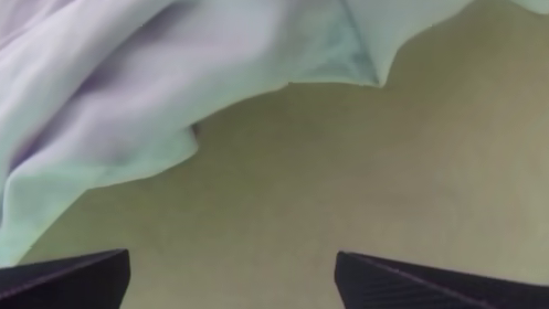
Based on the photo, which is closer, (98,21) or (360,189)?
(98,21)

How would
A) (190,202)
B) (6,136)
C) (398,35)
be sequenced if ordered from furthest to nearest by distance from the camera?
1. (190,202)
2. (398,35)
3. (6,136)

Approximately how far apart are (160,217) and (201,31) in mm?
95

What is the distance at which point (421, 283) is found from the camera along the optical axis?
67 mm

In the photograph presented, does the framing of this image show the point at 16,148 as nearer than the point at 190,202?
Yes

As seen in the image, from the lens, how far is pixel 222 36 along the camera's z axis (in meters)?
0.127

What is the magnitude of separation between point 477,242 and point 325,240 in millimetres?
89

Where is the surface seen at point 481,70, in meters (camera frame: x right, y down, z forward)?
(0.122, -0.049, 0.196)

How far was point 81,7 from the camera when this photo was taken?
0.119 m

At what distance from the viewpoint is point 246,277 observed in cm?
17.7

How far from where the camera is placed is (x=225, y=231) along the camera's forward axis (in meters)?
0.179

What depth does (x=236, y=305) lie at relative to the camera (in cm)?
17.6

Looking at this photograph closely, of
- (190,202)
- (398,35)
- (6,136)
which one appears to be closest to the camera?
(6,136)

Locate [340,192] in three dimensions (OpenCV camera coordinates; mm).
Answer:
(33, 18, 184)

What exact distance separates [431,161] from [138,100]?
0.480ft

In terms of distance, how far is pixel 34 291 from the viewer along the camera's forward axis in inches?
2.24

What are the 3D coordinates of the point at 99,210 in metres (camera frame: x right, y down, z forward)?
(-0.087, 0.028, 0.176)

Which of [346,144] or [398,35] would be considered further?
[346,144]

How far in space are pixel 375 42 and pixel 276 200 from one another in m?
0.086

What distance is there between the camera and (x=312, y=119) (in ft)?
0.611

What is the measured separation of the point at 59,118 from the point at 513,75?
239mm

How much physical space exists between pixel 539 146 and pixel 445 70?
80 millimetres

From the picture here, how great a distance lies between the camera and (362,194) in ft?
0.606
